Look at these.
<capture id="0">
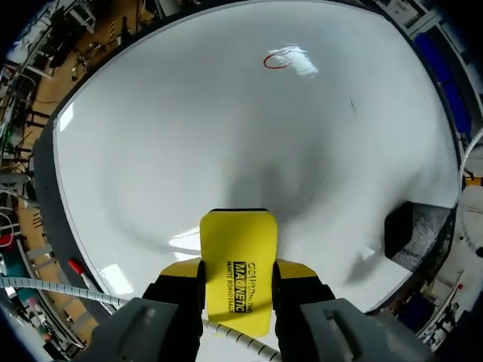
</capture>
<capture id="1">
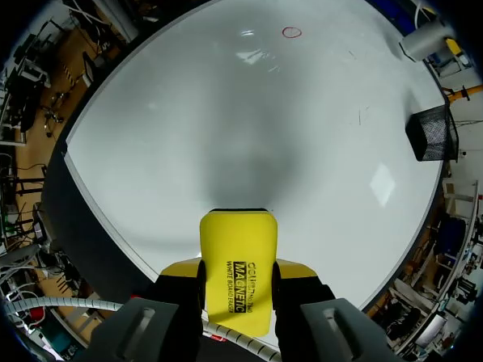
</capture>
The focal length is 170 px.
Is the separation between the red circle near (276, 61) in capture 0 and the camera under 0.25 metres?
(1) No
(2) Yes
2
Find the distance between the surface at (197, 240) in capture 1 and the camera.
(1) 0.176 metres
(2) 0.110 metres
1
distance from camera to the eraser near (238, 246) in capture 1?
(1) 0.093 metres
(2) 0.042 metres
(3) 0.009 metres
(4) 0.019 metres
1
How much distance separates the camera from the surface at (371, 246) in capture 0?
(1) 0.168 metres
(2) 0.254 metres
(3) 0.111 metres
1
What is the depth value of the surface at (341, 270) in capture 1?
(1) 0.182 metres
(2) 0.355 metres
1
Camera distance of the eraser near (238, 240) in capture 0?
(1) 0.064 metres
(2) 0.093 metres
2
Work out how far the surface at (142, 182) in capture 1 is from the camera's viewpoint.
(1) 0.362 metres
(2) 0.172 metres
2
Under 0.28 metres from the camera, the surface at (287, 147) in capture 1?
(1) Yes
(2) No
1
